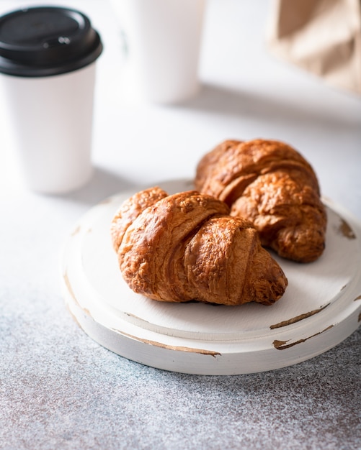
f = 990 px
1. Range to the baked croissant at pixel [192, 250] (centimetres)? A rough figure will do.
69 centimetres
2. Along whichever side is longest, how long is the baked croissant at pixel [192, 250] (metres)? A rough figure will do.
0.13 metres
